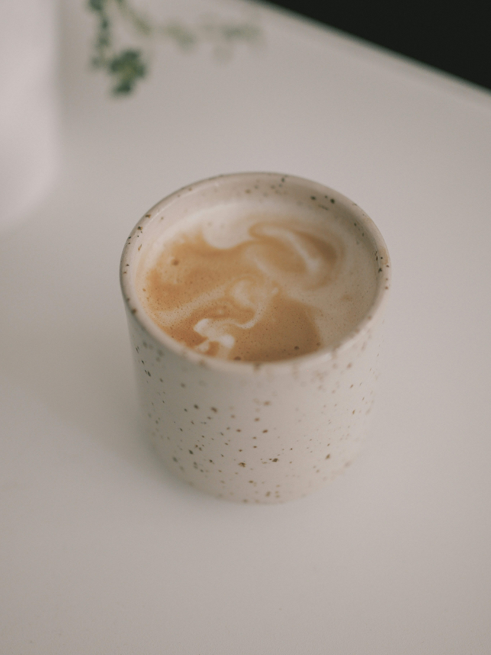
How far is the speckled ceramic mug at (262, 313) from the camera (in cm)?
34.9
